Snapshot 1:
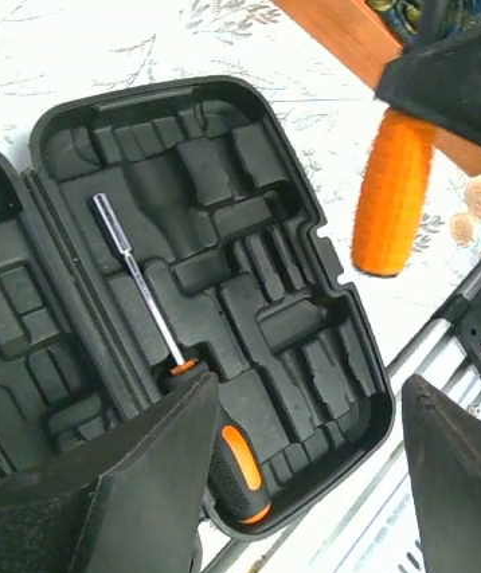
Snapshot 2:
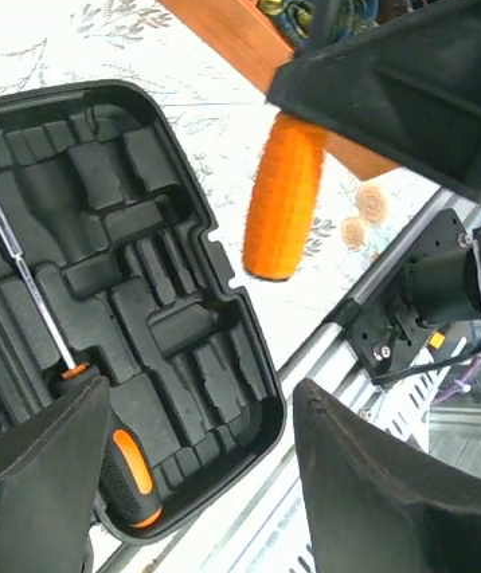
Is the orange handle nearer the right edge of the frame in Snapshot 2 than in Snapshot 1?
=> no
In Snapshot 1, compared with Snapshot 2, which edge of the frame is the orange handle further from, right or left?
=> left
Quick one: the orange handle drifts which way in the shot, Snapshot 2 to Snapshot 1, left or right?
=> right
